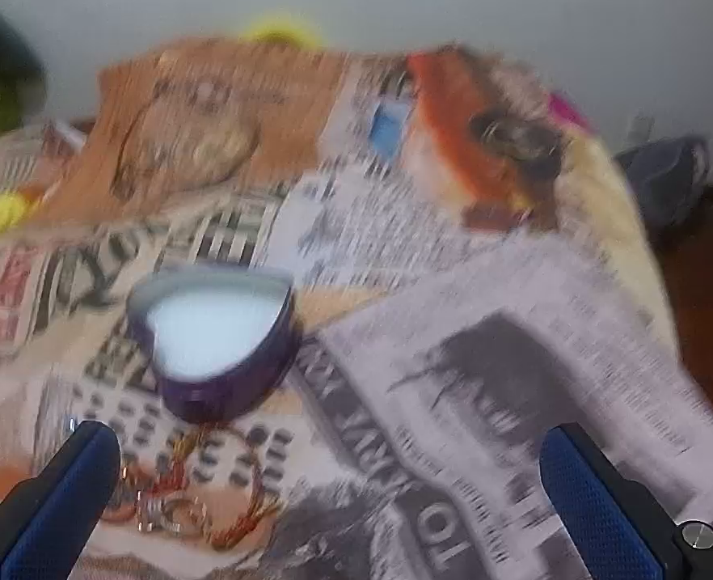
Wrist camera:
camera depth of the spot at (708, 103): 53 in
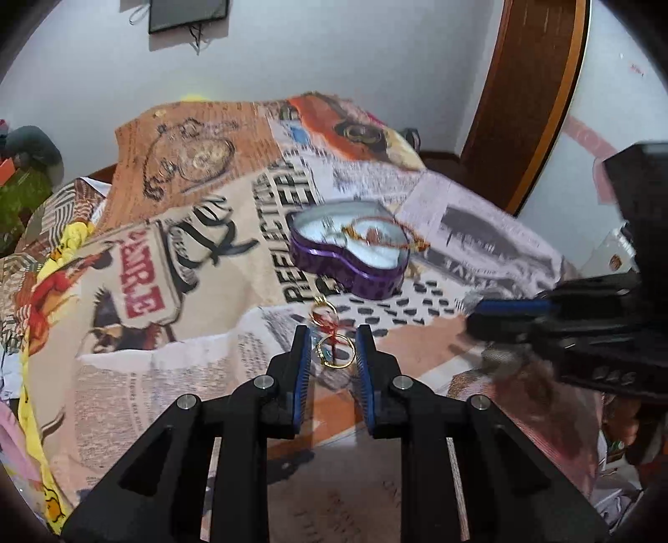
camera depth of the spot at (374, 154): 24 in
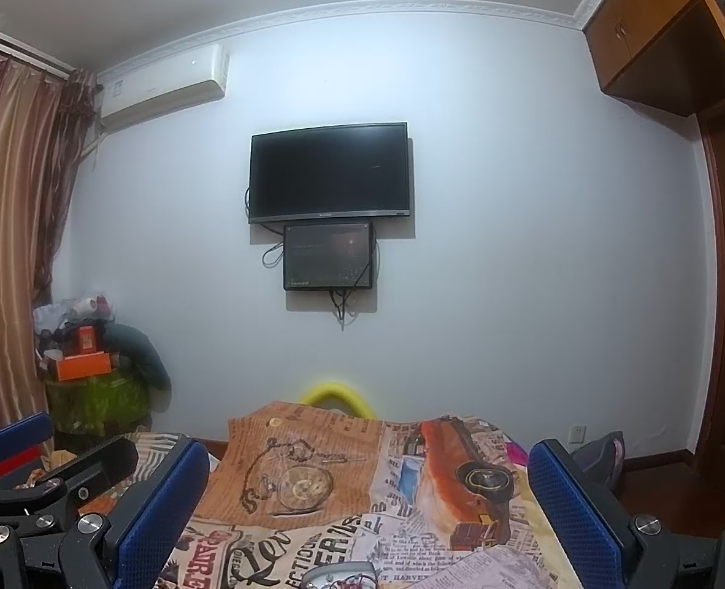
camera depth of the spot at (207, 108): 69 in
